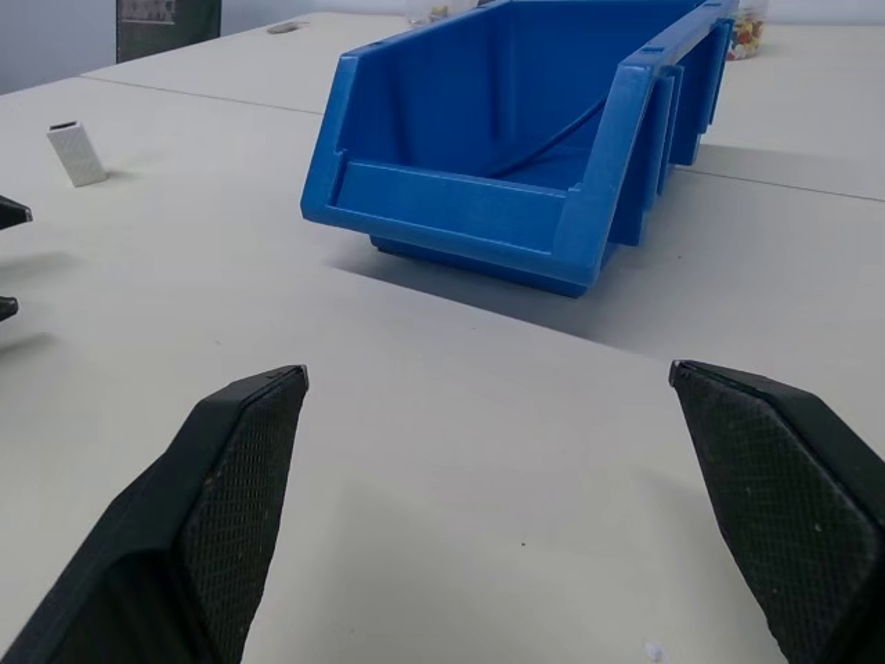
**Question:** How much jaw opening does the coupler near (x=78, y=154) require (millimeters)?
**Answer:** 20

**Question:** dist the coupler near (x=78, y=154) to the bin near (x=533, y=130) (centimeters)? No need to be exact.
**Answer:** 28

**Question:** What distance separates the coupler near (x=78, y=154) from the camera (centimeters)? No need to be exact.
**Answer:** 33

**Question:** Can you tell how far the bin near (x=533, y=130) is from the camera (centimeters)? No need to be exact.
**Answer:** 31

